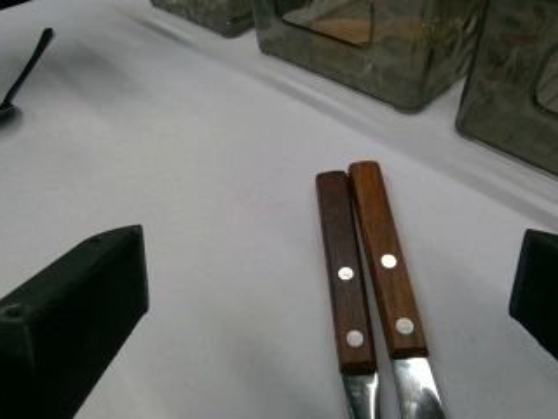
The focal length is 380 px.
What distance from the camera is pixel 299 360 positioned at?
0.138 metres

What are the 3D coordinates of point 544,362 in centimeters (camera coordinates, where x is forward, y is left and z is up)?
(12.5, -9.0, -5.2)

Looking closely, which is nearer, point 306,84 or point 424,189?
point 424,189

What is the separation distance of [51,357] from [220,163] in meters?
0.164

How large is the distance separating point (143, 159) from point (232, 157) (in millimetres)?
56

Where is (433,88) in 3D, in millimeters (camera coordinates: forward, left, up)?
(219, -91, 71)

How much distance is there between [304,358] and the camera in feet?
0.453

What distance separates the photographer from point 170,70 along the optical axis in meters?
0.300

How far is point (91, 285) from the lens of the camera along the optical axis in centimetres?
7.1

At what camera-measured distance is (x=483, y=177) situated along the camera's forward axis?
184 mm

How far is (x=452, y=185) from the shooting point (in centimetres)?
18.3

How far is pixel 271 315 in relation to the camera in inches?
5.96

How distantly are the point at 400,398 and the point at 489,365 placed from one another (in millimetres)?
34

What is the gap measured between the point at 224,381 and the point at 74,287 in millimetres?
87

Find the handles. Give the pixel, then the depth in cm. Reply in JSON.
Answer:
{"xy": [384, 278], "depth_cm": 14.4}

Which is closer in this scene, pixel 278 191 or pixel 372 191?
pixel 372 191

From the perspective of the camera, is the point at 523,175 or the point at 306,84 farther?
the point at 306,84

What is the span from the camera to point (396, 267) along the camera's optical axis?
14.6 cm

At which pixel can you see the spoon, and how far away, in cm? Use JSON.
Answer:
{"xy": [0, 112], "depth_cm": 27.8}
